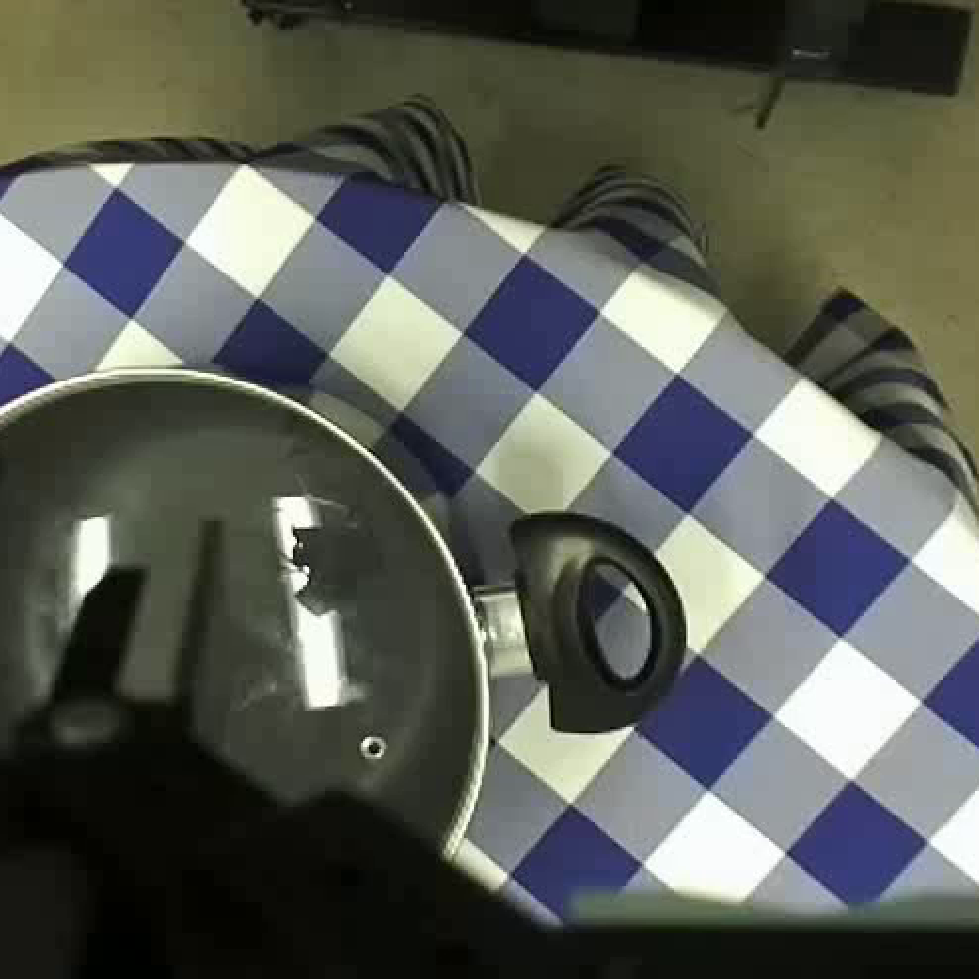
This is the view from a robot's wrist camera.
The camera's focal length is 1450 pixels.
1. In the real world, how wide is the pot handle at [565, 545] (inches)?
2.2 in wide.
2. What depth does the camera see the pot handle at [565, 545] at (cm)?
It's about 51.8 cm away.
